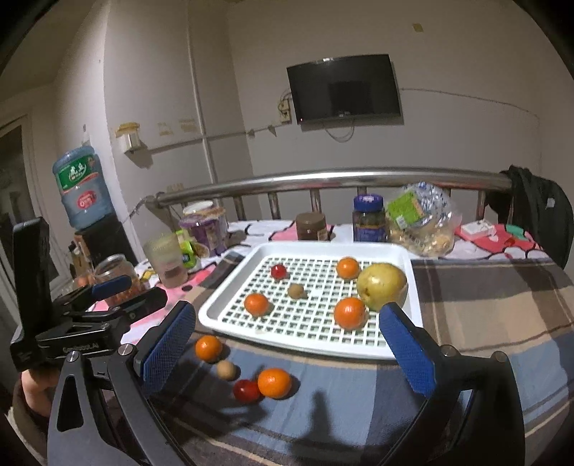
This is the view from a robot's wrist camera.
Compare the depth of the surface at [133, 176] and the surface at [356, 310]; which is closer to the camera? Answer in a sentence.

The surface at [133, 176] and the surface at [356, 310] differ in depth, and the closer of them is the surface at [356, 310].

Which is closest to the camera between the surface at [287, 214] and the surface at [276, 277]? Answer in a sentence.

Out of the surface at [287, 214] and the surface at [276, 277], closest to the camera is the surface at [276, 277].

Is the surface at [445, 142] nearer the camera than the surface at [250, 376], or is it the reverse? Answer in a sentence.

Of the surface at [445, 142] and the surface at [250, 376], the camera is closer to the surface at [250, 376].

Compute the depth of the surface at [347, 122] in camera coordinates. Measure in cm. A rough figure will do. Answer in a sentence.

Relative to the camera, the surface at [347, 122] sits at a depth of 140 cm.

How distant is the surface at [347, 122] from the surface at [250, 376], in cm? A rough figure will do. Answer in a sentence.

The segment joining the surface at [250, 376] and the surface at [347, 122] has a length of 163 cm.

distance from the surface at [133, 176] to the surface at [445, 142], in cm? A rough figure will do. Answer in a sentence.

Going straight from the surface at [133, 176] to the surface at [445, 142] covers 195 cm.

